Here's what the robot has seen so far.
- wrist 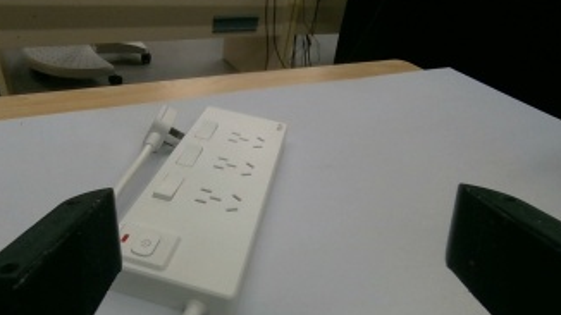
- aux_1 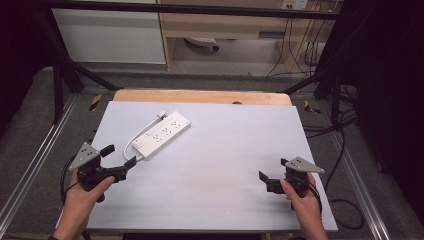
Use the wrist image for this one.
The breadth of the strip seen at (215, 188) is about 0.086 meters.
